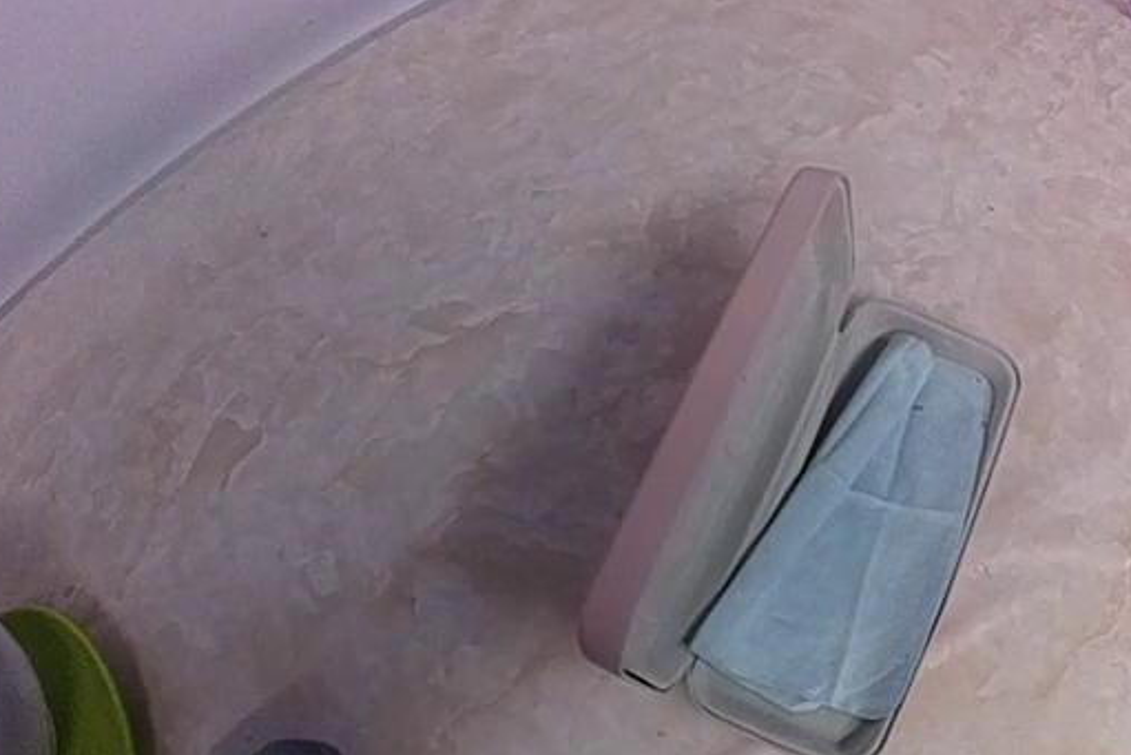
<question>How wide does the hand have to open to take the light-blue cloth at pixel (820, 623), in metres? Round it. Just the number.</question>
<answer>0.06</answer>
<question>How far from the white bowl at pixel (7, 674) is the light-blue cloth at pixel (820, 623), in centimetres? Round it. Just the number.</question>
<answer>31</answer>
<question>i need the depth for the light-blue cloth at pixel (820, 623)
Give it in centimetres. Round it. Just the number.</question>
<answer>25</answer>
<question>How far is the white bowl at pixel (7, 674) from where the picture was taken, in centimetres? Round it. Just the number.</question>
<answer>22</answer>
